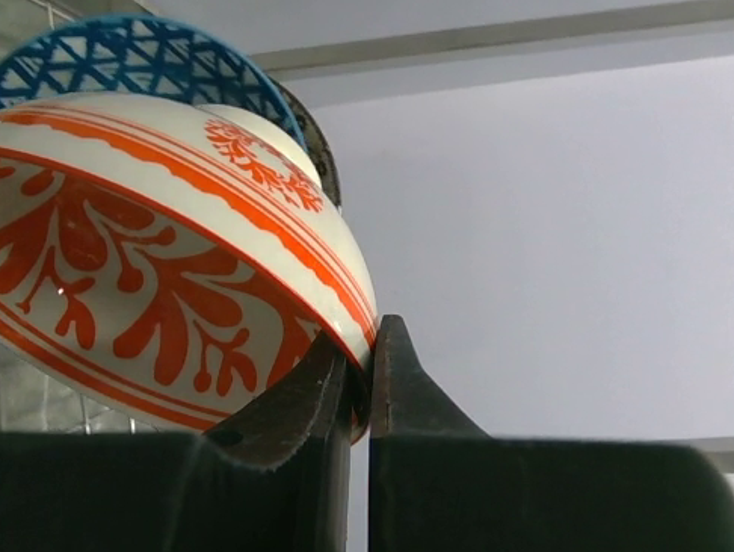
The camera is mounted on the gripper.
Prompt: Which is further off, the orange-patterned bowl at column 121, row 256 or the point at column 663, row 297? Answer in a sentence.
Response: Depth comparison of the orange-patterned bowl at column 121, row 256 and the point at column 663, row 297: the farther is the point at column 663, row 297.

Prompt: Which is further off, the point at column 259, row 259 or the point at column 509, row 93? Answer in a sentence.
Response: Depth comparison of the point at column 259, row 259 and the point at column 509, row 93: the farther is the point at column 509, row 93.

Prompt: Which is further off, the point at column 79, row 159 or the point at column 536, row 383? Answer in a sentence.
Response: Depth comparison of the point at column 79, row 159 and the point at column 536, row 383: the farther is the point at column 536, row 383.

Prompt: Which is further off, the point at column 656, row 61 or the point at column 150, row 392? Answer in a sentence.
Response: Depth comparison of the point at column 656, row 61 and the point at column 150, row 392: the farther is the point at column 656, row 61.

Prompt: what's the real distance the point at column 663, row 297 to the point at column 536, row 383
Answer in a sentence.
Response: The real-world distance between the point at column 663, row 297 and the point at column 536, row 383 is approximately 6 inches.

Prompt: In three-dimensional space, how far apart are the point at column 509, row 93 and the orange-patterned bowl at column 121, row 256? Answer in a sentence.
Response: From the point at column 509, row 93 to the orange-patterned bowl at column 121, row 256 it is 22 inches.

